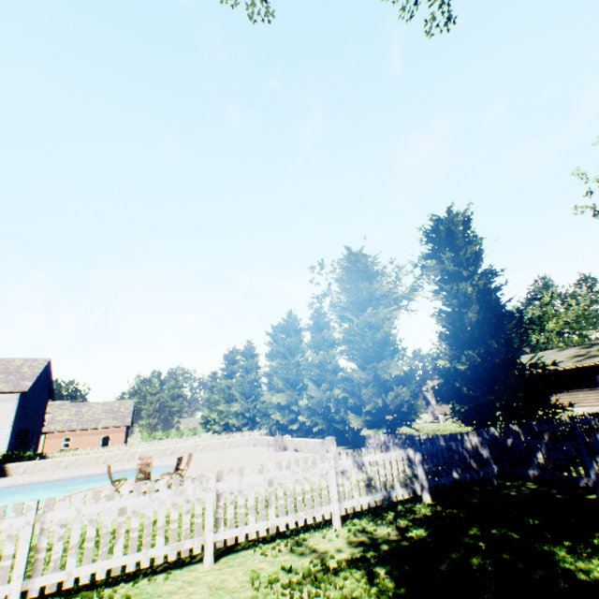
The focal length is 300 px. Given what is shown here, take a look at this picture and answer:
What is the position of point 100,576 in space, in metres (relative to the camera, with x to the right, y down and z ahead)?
(-3.11, 4.33, 4.68)

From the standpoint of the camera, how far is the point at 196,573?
5.02 meters

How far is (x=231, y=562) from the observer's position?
5.31 metres

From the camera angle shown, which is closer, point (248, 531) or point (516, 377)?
point (248, 531)

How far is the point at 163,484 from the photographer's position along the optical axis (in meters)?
5.43

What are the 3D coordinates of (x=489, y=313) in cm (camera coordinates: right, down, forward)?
(821, 59, 1298)

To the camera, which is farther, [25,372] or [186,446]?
[25,372]

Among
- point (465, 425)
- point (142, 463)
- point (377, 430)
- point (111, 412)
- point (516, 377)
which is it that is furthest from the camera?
point (111, 412)

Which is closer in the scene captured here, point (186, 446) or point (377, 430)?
point (377, 430)

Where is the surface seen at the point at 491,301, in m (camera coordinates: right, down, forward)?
(8.60, 0.10, 13.40)

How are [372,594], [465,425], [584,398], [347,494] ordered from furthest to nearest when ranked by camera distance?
[584,398] → [465,425] → [347,494] → [372,594]

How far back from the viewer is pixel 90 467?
22688 millimetres

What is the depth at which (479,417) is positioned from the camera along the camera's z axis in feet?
41.5

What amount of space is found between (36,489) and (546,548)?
2563 centimetres

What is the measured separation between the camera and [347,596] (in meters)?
3.97

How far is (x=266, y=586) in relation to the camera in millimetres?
4324

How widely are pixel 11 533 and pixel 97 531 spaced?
3914 millimetres

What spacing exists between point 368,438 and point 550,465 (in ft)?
35.1

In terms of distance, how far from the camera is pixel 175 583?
4.75 metres

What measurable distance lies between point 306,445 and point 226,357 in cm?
2926

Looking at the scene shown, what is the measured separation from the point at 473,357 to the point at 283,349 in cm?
1790

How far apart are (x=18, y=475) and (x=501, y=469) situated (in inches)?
1181

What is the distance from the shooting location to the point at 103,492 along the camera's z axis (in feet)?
40.6
